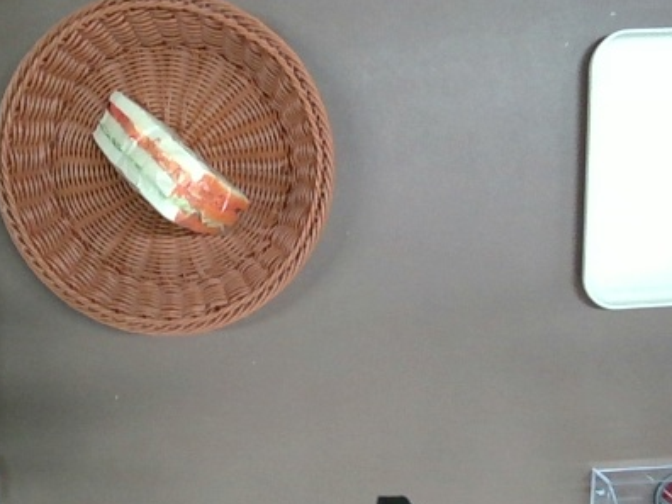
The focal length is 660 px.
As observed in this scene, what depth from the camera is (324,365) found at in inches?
25.69

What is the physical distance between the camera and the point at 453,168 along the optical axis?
2.117ft

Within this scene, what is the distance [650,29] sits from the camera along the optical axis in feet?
2.136

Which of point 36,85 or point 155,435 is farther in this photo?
point 155,435

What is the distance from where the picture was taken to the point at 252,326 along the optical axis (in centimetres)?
64.0

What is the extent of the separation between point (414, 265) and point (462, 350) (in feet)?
0.326

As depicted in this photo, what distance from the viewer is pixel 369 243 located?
2.113 feet

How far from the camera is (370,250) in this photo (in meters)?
0.645

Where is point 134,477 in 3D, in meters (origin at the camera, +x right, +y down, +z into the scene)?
(-0.203, 0.229, 0.643)

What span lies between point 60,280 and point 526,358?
45.7 cm

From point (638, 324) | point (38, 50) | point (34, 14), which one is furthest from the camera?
point (638, 324)

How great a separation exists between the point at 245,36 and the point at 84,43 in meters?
0.141

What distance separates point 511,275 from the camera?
664 mm

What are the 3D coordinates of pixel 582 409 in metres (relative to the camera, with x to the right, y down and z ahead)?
(0.252, 0.162, 0.688)

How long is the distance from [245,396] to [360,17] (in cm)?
37.8

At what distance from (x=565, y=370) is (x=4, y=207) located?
559mm

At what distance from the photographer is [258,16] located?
0.607 meters

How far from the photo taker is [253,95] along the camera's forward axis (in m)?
0.606

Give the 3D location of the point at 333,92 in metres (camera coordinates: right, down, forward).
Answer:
(-0.003, -0.149, 0.624)

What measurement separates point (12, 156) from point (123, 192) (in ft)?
0.327

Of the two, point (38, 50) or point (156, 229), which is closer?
point (38, 50)

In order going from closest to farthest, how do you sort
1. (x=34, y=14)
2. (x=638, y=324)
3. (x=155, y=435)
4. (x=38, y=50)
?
(x=38, y=50) → (x=34, y=14) → (x=155, y=435) → (x=638, y=324)
